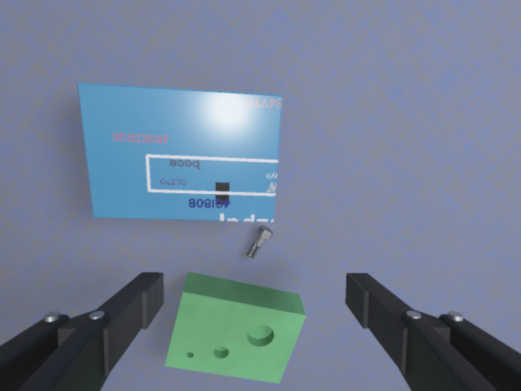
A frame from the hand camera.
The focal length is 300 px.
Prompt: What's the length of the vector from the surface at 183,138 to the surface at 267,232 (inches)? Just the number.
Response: 3.2

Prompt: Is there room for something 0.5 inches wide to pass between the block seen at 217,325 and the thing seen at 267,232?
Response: Yes.

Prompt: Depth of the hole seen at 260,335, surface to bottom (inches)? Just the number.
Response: 0.3

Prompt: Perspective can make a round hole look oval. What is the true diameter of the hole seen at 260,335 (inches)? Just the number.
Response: 0.7

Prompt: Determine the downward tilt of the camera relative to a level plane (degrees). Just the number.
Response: 72

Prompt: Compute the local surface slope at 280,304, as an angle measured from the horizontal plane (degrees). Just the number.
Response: 90

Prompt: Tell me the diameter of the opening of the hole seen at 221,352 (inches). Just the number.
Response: 0.4

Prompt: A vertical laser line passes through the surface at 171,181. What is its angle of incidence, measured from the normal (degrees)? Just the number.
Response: 0

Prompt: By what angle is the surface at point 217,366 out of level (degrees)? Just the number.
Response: 0

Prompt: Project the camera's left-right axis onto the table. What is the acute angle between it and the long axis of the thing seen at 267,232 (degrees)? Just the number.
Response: 60

